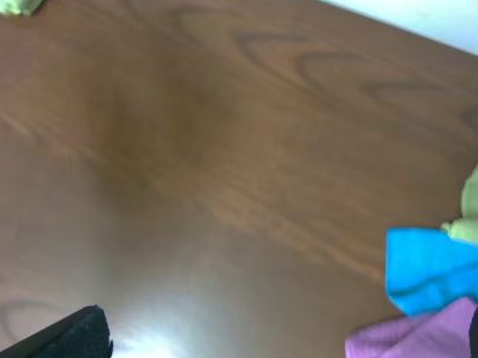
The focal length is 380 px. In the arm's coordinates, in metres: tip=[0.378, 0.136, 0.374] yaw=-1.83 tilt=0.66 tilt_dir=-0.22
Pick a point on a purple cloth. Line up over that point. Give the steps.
Purple cloth: at (409, 353)
Where the gripper would land: (294, 293)
Offset right in the image ~ 0.126 m
Offset up in the image ~ -0.063 m
Image right, in the arm's axes = (cos(yaw), sin(yaw)) = (cos(-1.83), sin(-1.83)) = (-0.256, -0.967)
Image up, in the arm's axes = (-sin(yaw), cos(yaw)) = (0.967, -0.256)
Move = offset right * image right + offset up * image up = 0.126 * (-0.256, -0.967) + (-0.063) * (0.967, -0.256) = (-0.093, -0.106) m
Goal = tip + move = (0.378, 0.136) + (-0.093, -0.106) = (0.285, 0.030) m
Distance to move = sqrt((-0.093)**2 + (-0.106)**2) = 0.141 m
Lined up to begin with (within 0.02 m)? 0.141 >= 0.02, so no
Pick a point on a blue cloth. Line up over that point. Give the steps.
Blue cloth: at (442, 268)
Where the gripper would land: (294, 293)
Offset right in the image ~ 0.182 m
Offset up in the image ~ 0.032 m
Image right, in the arm's axes = (cos(yaw), sin(yaw)) = (cos(-1.83), sin(-1.83)) = (-0.256, -0.967)
Image up, in the arm's axes = (-sin(yaw), cos(yaw)) = (0.967, -0.256)
Move = offset right * image right + offset up * image up = 0.182 * (-0.256, -0.967) + 0.032 * (0.967, -0.256) = (-0.016, -0.184) m
Goal = tip + move = (0.378, 0.136) + (-0.016, -0.184) = (0.362, -0.048) m
Distance to move = sqrt((-0.016)**2 + (-0.184)**2) = 0.185 m
Lined up to begin with (within 0.02 m)? 0.185 >= 0.02, so no
